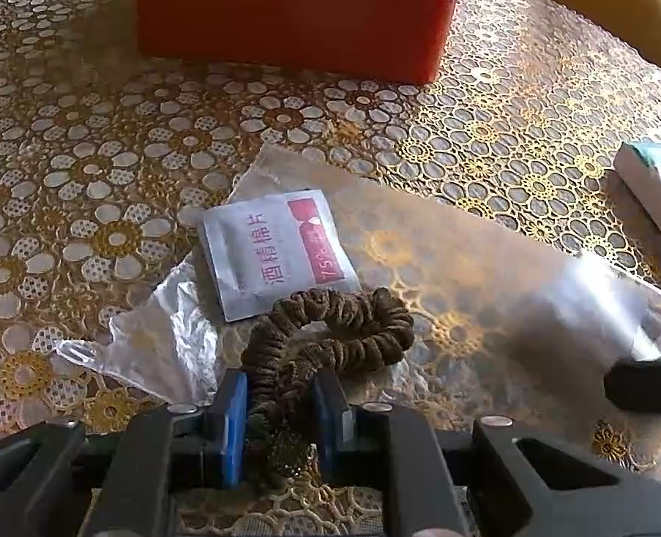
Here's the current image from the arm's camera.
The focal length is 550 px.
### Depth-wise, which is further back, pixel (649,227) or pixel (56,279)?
Pixel (649,227) is more distant.

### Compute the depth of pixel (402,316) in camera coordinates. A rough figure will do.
Pixel (402,316) sits about 18 centimetres away.

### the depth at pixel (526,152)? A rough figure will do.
The camera is 29 centimetres from pixel (526,152).

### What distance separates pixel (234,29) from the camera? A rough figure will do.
Estimated at 28 centimetres.

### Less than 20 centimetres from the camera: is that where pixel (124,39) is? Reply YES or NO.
NO

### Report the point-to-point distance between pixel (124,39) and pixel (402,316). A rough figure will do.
Roughly 25 centimetres.

